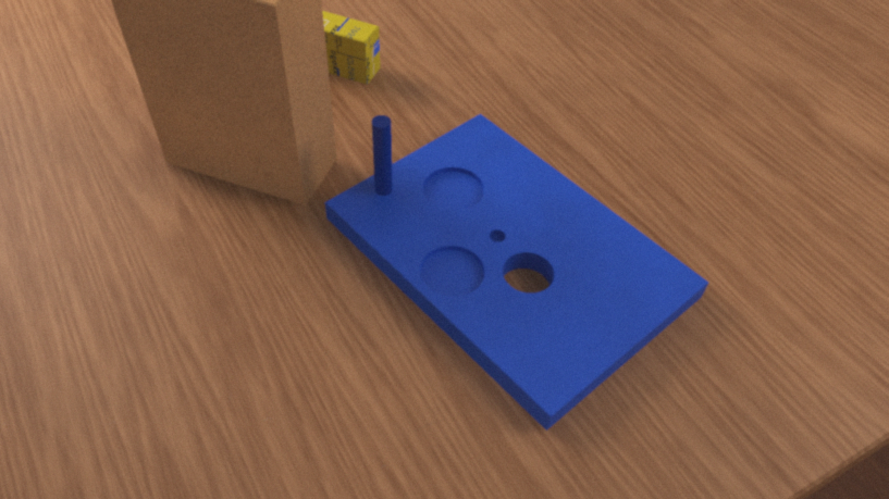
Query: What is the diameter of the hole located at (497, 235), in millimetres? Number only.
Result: 10
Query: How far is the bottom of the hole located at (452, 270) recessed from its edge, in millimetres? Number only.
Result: 4
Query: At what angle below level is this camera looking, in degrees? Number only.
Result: 50
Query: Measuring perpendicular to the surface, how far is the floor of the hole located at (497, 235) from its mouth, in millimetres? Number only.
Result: 5
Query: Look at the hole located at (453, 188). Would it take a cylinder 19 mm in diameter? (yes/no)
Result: yes
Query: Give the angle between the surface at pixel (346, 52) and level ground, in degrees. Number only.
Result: 90
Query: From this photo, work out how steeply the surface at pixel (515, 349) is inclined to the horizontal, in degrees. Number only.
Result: 0
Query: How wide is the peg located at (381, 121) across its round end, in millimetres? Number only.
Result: 11
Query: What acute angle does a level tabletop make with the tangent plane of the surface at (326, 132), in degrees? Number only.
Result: 90
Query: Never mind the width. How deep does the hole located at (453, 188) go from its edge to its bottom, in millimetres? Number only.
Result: 4
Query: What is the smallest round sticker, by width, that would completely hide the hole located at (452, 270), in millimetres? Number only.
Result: 36
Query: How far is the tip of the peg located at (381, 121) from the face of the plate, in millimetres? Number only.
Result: 54
